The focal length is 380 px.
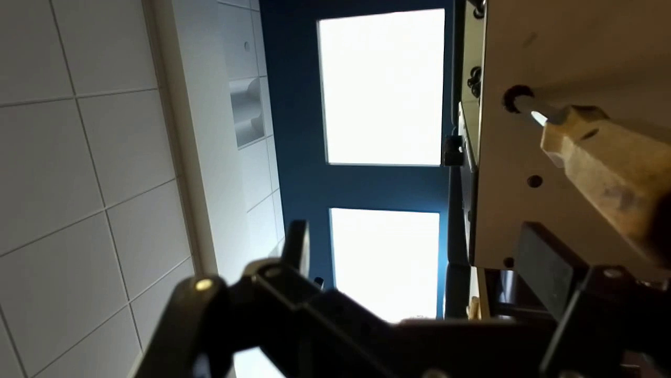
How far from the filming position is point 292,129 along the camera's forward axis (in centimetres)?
436.5

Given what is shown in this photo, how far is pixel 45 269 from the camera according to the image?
2115 millimetres

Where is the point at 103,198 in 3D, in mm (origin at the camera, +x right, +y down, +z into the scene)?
(-1482, 56, 2430)

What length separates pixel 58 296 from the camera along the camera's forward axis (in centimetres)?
220.2

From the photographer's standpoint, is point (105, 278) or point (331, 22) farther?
point (331, 22)

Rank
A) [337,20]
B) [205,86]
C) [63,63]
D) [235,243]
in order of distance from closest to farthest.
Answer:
[63,63]
[205,86]
[235,243]
[337,20]

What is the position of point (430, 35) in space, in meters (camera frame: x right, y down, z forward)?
(0.883, -1.477, 3.696)

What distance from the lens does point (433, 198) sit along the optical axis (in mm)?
4162

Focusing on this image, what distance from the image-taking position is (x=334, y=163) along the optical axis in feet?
14.360

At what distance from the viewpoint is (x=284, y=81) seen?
4.202m

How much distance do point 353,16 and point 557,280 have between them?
13.383 ft

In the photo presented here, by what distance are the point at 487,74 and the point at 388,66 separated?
368.1 centimetres

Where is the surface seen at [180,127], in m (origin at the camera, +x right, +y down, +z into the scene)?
(-1.213, -0.480, 2.957)

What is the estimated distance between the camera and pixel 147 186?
276.0 cm

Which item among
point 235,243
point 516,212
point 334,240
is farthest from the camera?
point 334,240

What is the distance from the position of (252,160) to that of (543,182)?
376.5cm

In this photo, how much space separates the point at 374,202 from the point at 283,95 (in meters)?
1.571

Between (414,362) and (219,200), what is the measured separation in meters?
3.405

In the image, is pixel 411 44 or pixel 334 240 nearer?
pixel 411 44

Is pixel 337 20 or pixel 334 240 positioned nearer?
pixel 337 20

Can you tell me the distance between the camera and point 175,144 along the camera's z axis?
2.997 m

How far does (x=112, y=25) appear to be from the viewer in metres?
2.407

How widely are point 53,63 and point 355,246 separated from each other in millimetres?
3336
